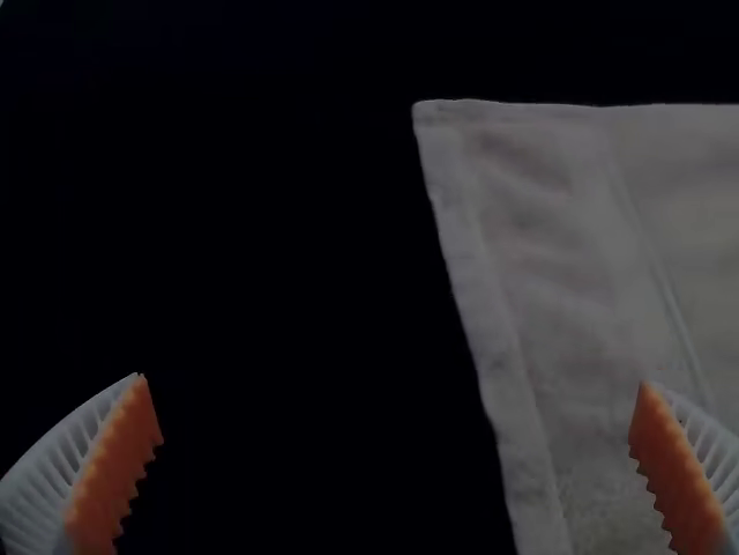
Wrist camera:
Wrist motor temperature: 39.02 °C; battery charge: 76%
### Compute the norm of the vector from pixel (636,119) to the towel at pixel (567,289). (in centimetres) Round it. Answer in JSON.
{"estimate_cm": 11}

### Depth to pixel (636,119), please. (in centimetres) Round it. Answer in JSON.
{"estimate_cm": 28}

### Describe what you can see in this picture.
A pale, greyish piece of fabric with stitched edges lies on a very dark surface, with two orange-tipped, ridged gripper fingers at the lower left and right.

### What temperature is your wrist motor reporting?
My wrist motor is reporting 39.02 °C.

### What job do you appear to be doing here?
I seem to be handling a piece of cloth, perhaps getting ready to grasp it.

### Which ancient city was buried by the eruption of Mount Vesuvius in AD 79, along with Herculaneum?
Pompeii was buried by that eruption.

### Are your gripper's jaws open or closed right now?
They are open, with a wide gap between them.

